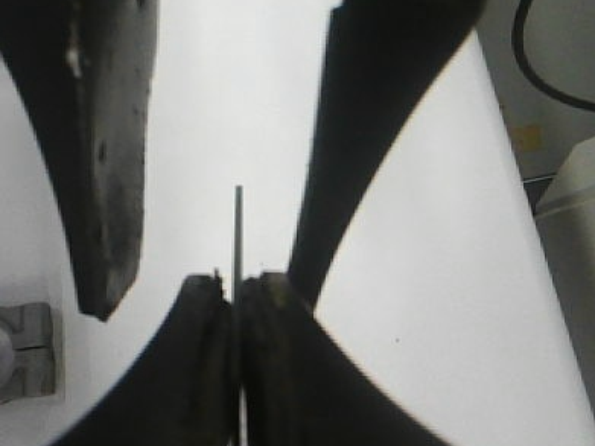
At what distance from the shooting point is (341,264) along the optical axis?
1.101ft

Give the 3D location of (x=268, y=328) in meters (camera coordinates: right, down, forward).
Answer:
(-0.004, 0.014, 0.104)

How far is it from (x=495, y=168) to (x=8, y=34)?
26.9 centimetres

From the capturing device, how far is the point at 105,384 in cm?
31.9

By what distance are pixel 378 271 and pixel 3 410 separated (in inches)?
6.70

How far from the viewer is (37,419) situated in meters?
0.315

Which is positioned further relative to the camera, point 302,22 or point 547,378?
point 302,22

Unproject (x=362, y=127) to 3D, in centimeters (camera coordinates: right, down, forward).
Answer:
(1.1, -1.6, 12.3)

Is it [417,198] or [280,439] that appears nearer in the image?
[280,439]

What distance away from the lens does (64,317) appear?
32.7 cm

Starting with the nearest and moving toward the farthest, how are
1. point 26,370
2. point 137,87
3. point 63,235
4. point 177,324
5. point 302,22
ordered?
point 177,324, point 137,87, point 26,370, point 63,235, point 302,22

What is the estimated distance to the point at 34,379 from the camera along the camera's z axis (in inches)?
12.14

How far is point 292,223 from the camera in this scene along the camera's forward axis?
1.115 feet

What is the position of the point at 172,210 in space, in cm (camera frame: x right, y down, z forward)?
(-5.7, -0.5, 34.1)

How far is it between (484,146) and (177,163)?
14.2 cm

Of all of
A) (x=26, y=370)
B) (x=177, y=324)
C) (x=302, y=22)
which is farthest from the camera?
(x=302, y=22)

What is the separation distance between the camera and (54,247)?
13.21 inches

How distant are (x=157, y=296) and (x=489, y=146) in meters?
0.165

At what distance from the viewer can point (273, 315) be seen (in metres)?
0.107

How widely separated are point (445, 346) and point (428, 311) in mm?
16

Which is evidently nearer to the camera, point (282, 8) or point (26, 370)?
point (26, 370)

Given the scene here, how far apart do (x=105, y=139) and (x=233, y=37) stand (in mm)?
250

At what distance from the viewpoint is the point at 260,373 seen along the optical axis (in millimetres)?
98
